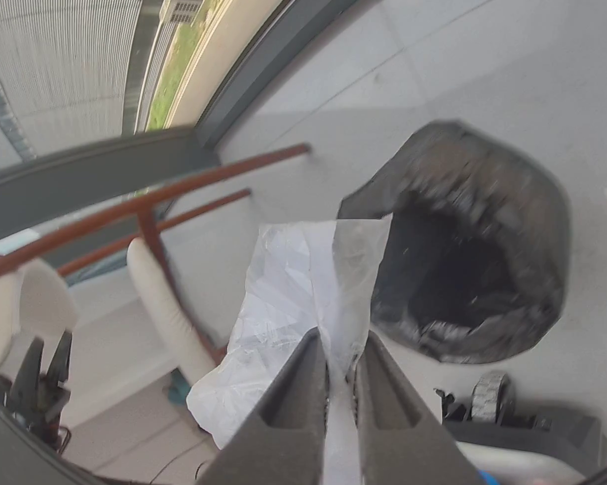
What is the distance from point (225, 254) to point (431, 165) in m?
1.21

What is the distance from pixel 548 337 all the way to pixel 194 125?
3.900ft

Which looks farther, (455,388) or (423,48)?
(455,388)

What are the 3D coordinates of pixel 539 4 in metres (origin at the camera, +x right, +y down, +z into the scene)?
(0.311, -0.311, 0.160)

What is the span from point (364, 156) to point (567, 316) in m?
0.51

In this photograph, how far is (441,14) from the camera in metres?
0.26

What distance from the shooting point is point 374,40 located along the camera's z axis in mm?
361

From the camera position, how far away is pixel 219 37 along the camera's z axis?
461mm

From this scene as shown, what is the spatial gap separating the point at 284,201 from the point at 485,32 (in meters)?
0.63

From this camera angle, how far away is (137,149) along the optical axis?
0.76 meters

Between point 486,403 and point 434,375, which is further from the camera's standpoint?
point 434,375

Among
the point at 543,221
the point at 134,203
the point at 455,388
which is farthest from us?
the point at 455,388

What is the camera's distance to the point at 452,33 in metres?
0.27

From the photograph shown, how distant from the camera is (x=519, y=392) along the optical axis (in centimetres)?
44.6

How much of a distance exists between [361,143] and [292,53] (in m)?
0.26

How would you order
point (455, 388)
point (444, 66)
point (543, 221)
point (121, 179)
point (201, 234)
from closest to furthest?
point (543, 221) < point (444, 66) < point (455, 388) < point (121, 179) < point (201, 234)

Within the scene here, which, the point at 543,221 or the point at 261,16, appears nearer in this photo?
the point at 543,221

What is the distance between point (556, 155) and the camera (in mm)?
247

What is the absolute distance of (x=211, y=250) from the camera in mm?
1409

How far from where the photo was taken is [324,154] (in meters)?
0.56

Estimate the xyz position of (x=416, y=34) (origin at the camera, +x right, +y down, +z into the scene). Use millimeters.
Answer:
(176, -335, 307)

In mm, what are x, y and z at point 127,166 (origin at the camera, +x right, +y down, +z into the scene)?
(-573, -220, 737)

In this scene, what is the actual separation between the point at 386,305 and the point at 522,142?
309 mm
